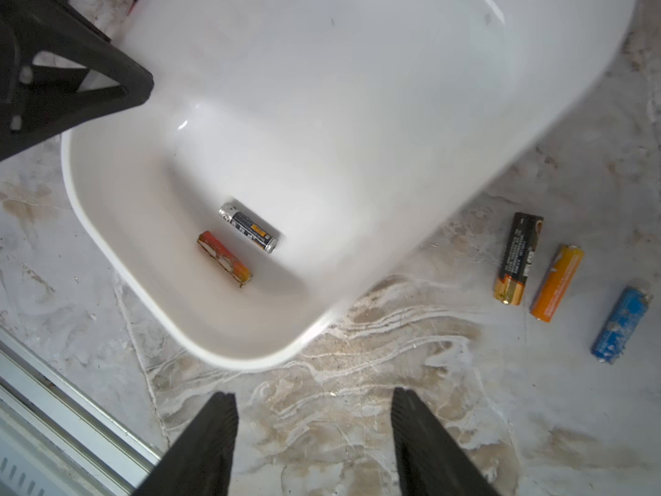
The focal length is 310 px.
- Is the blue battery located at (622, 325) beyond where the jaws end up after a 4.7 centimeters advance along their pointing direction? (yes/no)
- Yes
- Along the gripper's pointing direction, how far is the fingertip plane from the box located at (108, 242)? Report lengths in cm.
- 7.6 centimeters forward.
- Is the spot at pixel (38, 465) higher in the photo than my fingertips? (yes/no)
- No.
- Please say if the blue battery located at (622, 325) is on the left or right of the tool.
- Looks like right.
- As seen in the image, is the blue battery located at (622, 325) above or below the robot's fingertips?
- In the image, the blue battery located at (622, 325) is above the robot's fingertips.
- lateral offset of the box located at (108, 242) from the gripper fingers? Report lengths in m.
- 0.107 meters left, more or less.
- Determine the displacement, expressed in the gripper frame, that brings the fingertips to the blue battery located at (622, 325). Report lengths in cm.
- Shift 16.9 centimeters right, 3.3 centimeters down and 7.1 centimeters forward.
